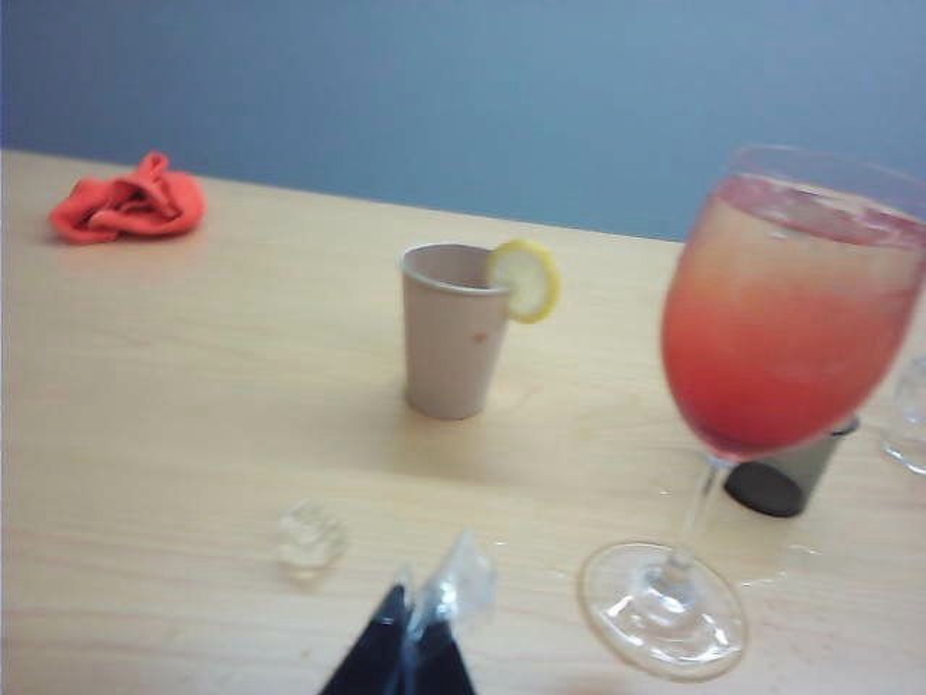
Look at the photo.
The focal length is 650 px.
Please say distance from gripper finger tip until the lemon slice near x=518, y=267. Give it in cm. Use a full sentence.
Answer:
The distance from the fingertips to the lemon slice near x=518, y=267 is 28 cm.
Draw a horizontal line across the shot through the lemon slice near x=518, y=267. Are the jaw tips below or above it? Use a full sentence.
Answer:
In the shot, the jaw tips are below the lemon slice near x=518, y=267.
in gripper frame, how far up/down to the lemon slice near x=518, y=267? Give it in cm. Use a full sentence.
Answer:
For the arm to point straight at the lemon slice near x=518, y=267, its up/down shift in the tool frame is 6 cm down.
